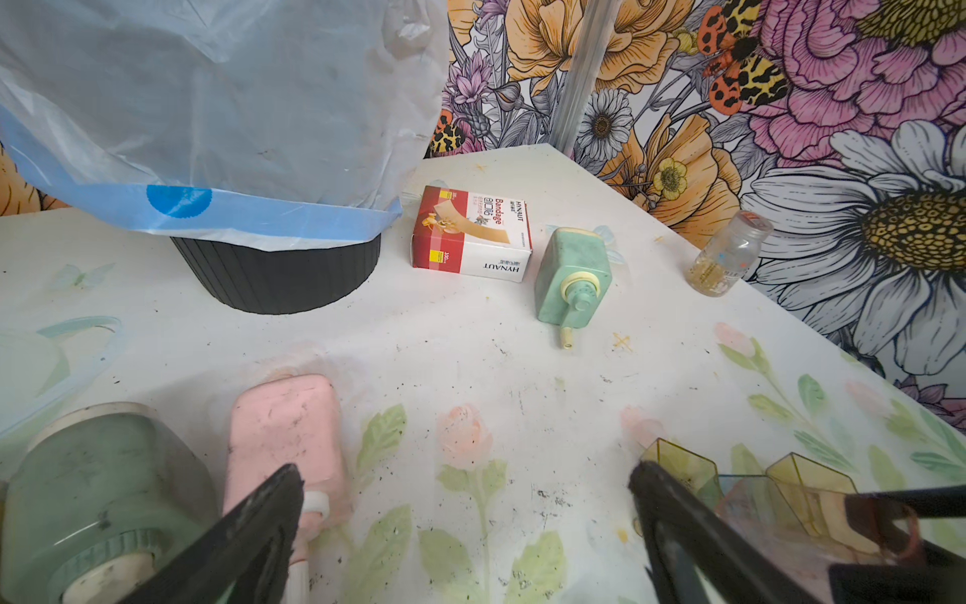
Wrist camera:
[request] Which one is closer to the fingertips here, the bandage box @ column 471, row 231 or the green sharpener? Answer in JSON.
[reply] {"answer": "green sharpener"}
